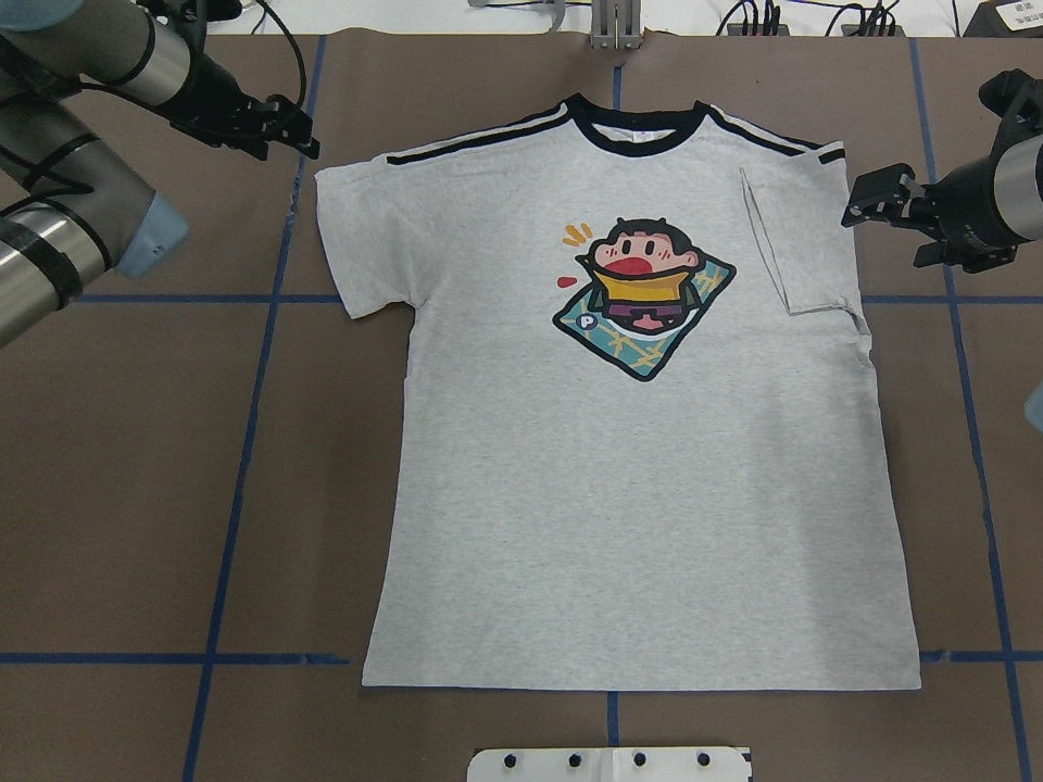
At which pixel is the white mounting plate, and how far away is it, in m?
(678, 764), 0.711 m
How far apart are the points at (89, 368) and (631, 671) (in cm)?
69.2
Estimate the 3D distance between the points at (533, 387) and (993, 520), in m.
0.520
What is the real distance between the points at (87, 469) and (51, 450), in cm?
4.7
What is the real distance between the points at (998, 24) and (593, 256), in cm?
71.6
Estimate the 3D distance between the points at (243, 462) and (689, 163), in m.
0.633
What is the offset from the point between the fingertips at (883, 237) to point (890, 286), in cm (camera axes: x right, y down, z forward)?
6.1, 2.6, 16.1
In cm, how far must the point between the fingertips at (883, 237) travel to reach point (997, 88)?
17.6
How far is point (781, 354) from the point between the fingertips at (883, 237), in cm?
18.4
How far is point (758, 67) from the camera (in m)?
1.027
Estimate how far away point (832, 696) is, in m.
0.744
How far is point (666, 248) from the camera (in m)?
0.921
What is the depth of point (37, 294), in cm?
60.5
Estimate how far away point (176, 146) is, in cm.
97.1
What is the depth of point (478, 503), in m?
0.810
